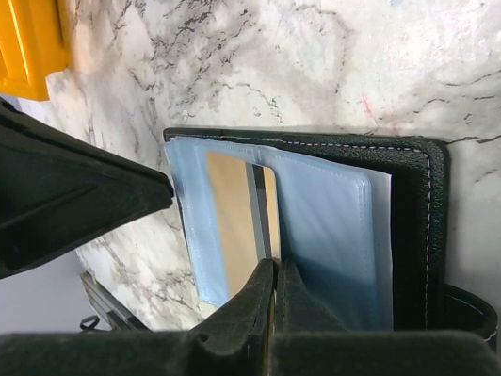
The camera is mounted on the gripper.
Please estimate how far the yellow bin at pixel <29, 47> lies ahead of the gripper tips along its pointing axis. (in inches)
~7.4 inches.

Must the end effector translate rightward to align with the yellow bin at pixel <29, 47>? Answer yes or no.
No.

